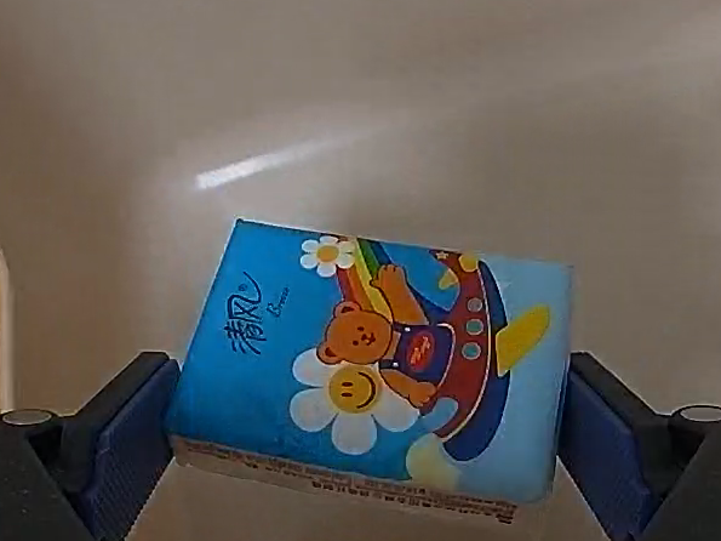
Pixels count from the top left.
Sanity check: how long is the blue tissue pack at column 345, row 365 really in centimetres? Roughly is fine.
6
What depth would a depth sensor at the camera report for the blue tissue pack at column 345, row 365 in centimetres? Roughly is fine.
13
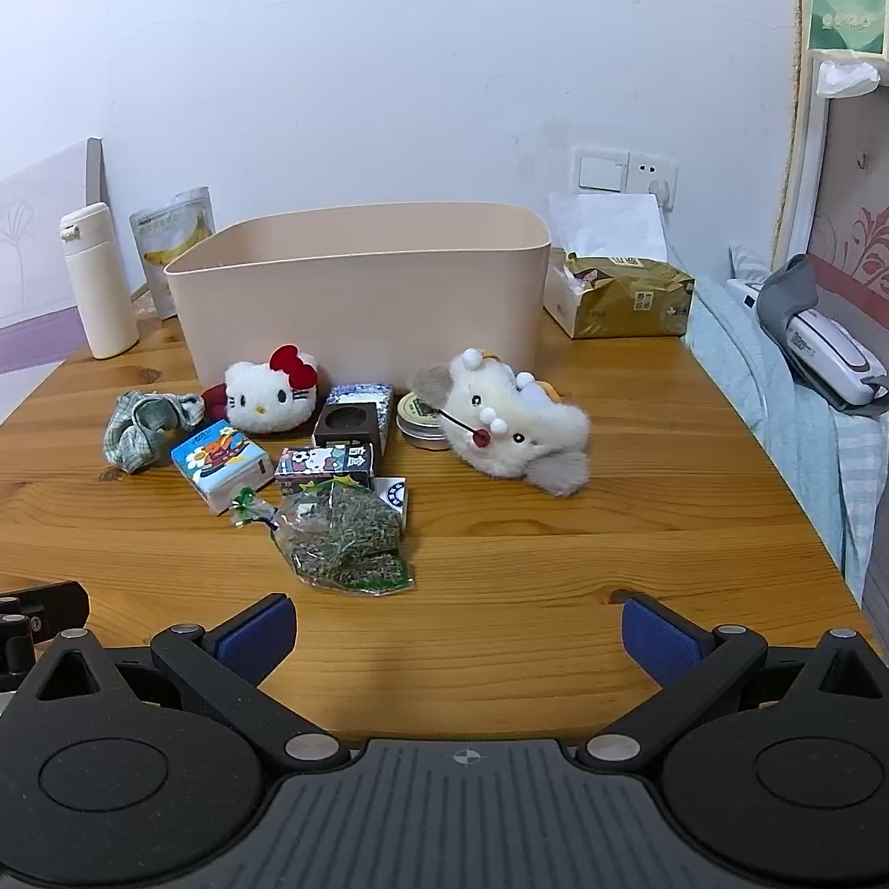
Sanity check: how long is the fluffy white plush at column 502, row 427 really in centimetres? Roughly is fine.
12
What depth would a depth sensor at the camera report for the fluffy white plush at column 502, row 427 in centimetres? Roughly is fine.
28
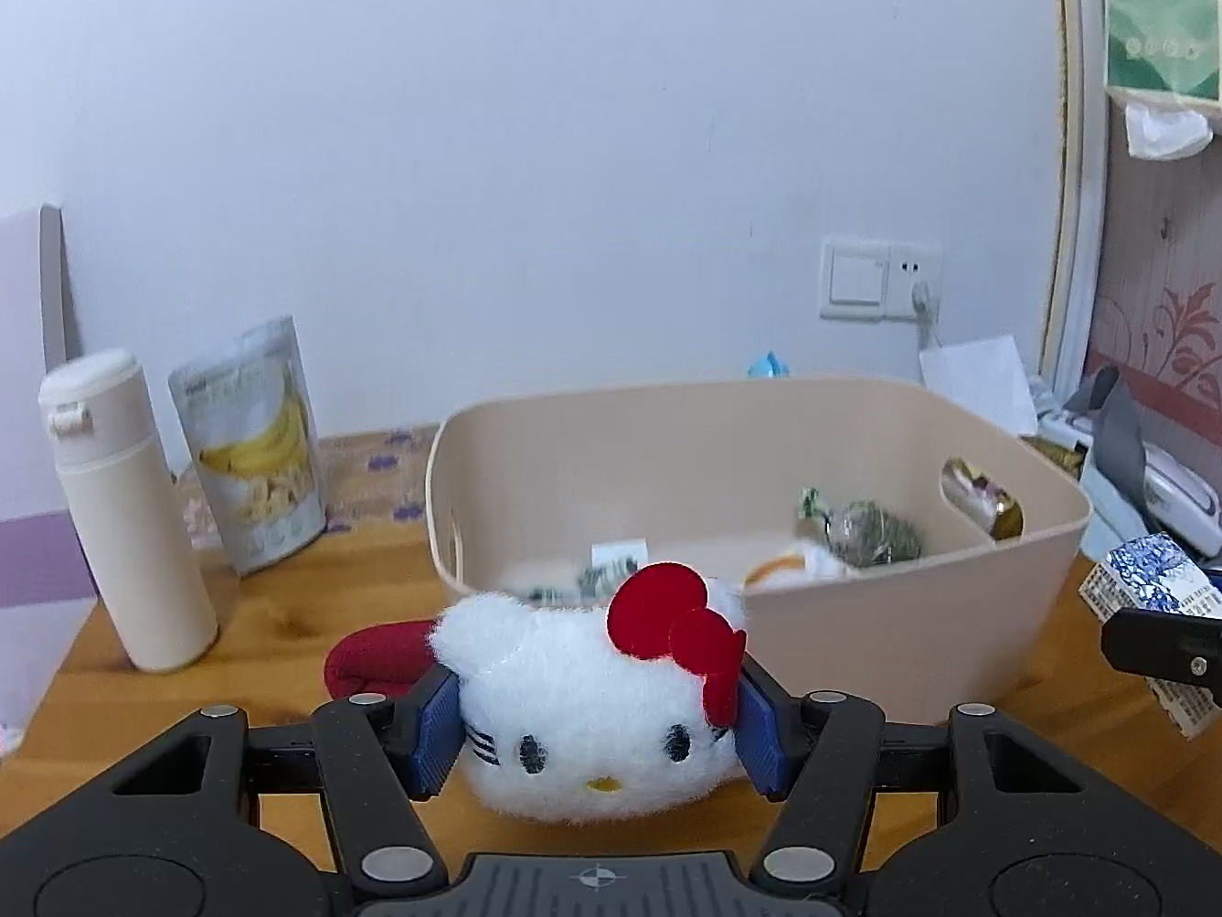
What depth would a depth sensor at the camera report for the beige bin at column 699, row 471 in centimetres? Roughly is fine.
41
